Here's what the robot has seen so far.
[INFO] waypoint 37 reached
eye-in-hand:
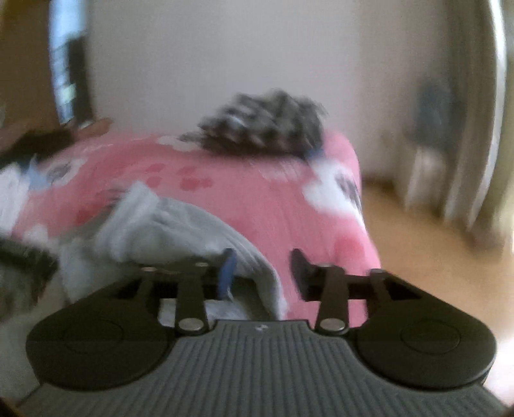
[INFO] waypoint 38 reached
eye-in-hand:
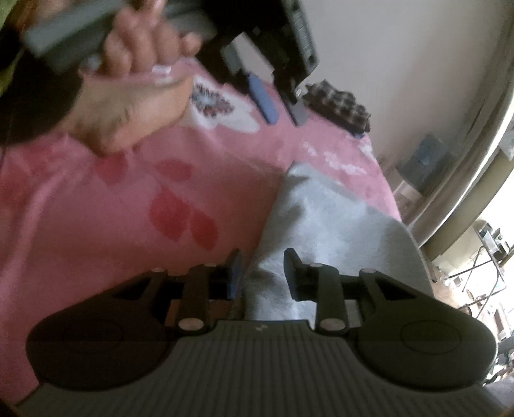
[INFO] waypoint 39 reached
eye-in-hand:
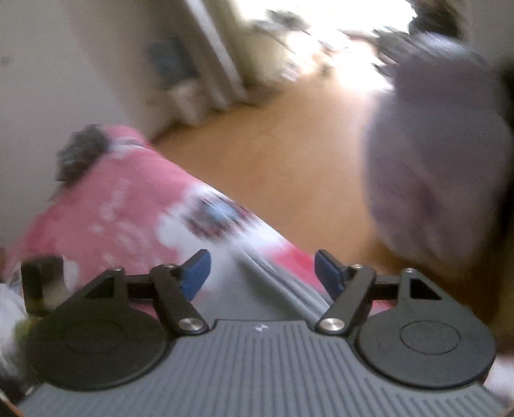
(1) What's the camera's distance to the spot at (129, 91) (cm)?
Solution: Looks like 141.6 centimeters.
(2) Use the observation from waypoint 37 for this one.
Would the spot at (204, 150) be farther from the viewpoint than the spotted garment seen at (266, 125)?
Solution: Yep
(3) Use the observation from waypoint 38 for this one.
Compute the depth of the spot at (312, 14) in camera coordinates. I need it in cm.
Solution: Somewhere near 120.9 centimeters.
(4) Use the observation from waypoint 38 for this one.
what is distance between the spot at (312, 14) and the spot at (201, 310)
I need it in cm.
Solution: The distance is about 179.2 centimeters.
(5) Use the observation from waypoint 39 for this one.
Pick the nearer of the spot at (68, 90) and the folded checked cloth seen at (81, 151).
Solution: The folded checked cloth seen at (81, 151), by the look of it.
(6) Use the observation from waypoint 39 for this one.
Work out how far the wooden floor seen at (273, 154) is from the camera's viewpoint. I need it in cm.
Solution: Depth: 123.8 centimeters.
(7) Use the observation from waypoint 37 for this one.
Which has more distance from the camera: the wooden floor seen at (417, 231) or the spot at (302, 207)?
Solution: The wooden floor seen at (417, 231), it's more distant.
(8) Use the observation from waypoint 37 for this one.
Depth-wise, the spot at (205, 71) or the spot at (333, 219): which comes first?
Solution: the spot at (333, 219)
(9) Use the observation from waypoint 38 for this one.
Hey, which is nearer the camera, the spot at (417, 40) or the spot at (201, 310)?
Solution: That would be the spot at (201, 310).
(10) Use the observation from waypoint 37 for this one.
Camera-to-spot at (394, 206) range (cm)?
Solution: The depth is 122.4 centimeters.
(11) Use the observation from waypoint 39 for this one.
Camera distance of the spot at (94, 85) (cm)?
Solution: That's 119.8 centimeters.
